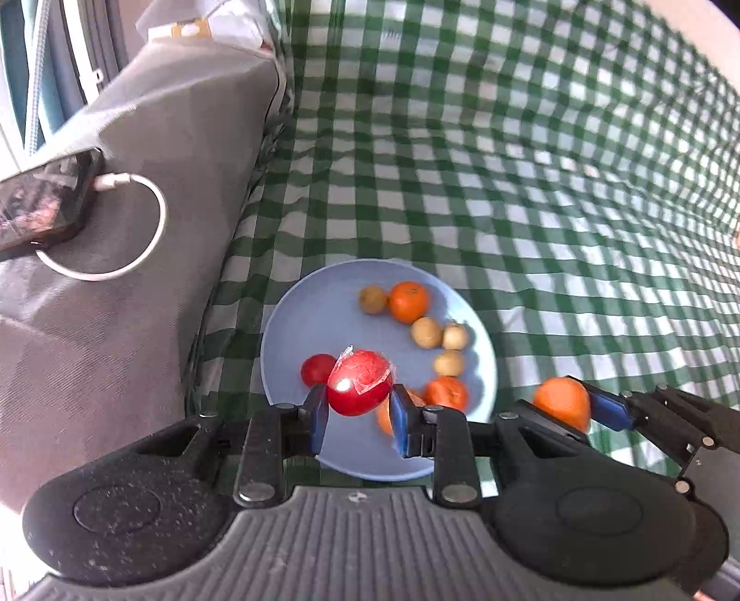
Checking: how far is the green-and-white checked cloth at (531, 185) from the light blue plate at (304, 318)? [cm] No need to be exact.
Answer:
42
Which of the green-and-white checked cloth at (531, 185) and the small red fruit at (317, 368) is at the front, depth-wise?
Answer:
small red fruit
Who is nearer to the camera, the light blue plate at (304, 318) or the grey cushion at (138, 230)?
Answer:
grey cushion
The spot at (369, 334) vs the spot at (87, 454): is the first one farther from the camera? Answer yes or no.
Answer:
Yes.
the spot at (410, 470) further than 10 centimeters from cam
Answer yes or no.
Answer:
Yes.
